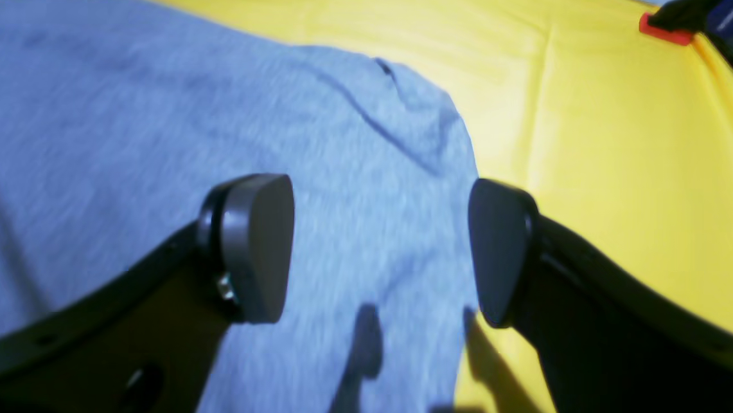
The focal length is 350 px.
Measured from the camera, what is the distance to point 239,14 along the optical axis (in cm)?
36.6

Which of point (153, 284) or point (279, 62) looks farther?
point (279, 62)

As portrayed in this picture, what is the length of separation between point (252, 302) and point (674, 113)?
0.43 m

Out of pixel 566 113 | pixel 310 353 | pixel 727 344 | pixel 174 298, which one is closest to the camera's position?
pixel 727 344

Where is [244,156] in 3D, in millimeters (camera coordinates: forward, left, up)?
(297, 101, 41)

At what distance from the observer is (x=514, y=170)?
302 mm

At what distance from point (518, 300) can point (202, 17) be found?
1.328 feet

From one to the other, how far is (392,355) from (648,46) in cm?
41.6

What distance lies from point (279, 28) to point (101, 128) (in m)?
0.18

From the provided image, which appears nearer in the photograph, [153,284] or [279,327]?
[153,284]

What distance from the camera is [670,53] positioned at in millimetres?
367

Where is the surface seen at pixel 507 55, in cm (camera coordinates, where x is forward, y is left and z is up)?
(35.7, -14.4, 15.3)

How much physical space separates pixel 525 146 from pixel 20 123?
431mm

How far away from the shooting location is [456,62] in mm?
350

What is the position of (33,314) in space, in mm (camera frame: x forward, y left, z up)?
(242, 227, -74)

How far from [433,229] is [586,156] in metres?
0.16

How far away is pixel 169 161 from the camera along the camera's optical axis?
0.957 ft

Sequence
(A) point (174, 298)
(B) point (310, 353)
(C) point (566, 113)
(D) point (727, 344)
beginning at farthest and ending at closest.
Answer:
(C) point (566, 113)
(B) point (310, 353)
(A) point (174, 298)
(D) point (727, 344)

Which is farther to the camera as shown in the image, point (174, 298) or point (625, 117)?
point (625, 117)

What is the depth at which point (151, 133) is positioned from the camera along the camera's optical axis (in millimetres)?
301

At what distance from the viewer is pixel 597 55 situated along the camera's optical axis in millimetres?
361

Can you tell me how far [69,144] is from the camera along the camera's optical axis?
29.4 cm

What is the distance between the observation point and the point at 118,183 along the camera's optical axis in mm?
282
